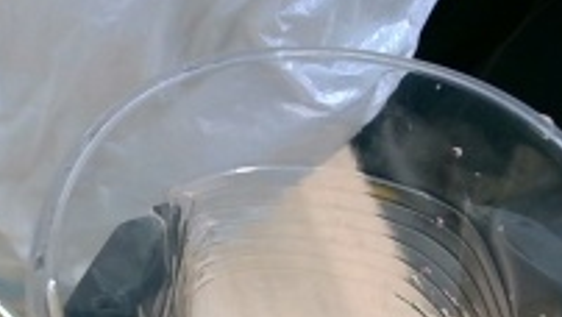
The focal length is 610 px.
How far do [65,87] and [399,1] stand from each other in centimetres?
12.6

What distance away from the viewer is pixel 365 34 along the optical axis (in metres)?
0.227

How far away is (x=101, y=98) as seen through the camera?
0.194 m

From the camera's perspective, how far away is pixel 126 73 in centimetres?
19.0

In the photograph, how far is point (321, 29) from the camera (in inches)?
8.22

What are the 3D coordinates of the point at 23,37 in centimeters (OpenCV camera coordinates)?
(-7.3, -3.4, 17.3)

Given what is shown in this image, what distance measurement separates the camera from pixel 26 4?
164 mm

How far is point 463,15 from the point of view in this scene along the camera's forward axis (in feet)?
5.228

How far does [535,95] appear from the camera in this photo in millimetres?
1590

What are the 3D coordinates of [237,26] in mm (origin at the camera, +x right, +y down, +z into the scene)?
(-14, -42, 198)

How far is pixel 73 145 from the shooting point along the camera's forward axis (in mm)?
206

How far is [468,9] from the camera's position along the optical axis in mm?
1577

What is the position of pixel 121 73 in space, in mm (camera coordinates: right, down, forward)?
(-50, -26, 189)

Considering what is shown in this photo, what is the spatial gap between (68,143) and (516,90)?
158.6 cm

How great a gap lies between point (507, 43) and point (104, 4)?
1585 mm
